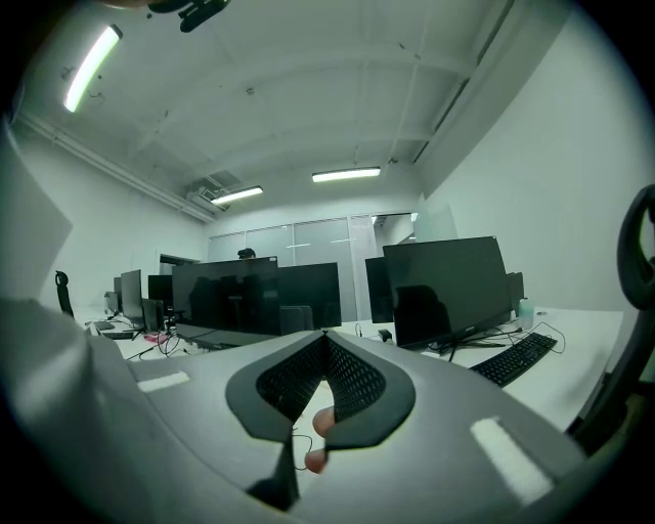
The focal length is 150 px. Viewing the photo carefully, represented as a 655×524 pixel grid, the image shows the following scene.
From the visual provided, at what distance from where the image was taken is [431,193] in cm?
255.2

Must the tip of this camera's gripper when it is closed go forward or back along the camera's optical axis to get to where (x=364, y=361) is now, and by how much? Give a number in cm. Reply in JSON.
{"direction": "back", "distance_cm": 3.8}

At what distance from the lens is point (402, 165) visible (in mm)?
2993

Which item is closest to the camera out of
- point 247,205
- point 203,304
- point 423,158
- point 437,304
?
point 437,304

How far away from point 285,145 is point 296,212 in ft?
4.27

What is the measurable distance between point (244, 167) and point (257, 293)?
3.36 metres

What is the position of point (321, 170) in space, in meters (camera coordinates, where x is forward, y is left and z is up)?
(3.116, 0.137, 1.893)

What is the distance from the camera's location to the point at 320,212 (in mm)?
3074

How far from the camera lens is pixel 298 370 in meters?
0.08

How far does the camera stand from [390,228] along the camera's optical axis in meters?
3.13

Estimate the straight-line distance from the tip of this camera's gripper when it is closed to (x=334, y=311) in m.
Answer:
0.76

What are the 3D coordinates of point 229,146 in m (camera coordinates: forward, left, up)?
(2.132, 1.746, 1.962)

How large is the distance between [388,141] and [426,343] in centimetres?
324.3

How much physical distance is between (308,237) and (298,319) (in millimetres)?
2564

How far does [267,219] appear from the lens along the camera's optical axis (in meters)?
3.19

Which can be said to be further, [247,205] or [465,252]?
[247,205]

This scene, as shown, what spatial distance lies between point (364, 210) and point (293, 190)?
159.2 cm

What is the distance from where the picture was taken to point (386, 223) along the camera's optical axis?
3144 millimetres

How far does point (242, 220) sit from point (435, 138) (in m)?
4.29

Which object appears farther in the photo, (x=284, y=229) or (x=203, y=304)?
(x=284, y=229)

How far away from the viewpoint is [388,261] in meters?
0.51

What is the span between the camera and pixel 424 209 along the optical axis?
244.4 centimetres

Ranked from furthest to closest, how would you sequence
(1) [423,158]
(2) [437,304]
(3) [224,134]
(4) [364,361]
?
(1) [423,158], (3) [224,134], (2) [437,304], (4) [364,361]

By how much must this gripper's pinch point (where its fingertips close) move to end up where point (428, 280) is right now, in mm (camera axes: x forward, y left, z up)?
(377, -356, -29)

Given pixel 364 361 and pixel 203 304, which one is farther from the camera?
pixel 203 304

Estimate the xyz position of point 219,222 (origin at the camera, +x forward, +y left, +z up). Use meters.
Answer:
(3.371, 2.715, 0.869)

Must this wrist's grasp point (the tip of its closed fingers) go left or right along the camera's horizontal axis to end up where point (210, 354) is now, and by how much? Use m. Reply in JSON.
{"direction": "left", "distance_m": 0.053}
